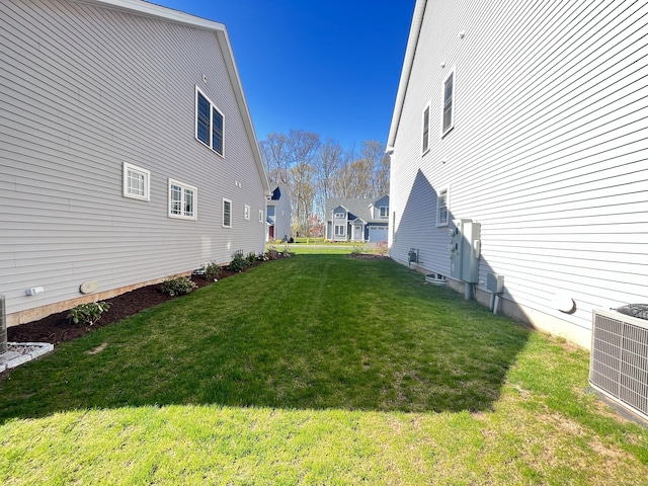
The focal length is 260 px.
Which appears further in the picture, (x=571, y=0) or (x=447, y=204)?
(x=447, y=204)

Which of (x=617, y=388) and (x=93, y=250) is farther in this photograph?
(x=93, y=250)

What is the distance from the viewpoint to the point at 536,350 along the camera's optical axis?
3355 millimetres

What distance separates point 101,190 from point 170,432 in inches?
188

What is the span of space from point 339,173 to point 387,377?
125 ft

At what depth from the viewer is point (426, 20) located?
9531 mm

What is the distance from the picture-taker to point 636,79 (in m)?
2.81

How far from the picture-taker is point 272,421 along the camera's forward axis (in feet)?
6.89

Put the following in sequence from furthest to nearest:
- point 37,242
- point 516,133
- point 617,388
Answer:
point 516,133 → point 37,242 → point 617,388

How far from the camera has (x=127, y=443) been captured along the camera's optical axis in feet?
6.05

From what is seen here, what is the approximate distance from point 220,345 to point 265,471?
2.10 m

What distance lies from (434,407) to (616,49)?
4461 millimetres

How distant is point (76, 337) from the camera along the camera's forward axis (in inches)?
141

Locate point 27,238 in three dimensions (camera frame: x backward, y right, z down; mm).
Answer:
(-3707, -4205, -65)

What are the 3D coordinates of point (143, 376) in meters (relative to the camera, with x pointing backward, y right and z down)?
(-2.73, -1.89, 1.39)

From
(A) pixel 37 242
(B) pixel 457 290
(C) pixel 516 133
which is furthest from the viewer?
(B) pixel 457 290

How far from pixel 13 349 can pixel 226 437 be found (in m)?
3.11

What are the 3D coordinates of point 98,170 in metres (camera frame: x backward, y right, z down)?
(-4.75, -4.10, -1.32)

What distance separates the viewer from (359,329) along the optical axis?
412 centimetres

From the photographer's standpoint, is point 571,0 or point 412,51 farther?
point 412,51

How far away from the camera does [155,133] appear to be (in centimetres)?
627

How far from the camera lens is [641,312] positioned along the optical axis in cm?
220

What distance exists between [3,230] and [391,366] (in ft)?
17.2
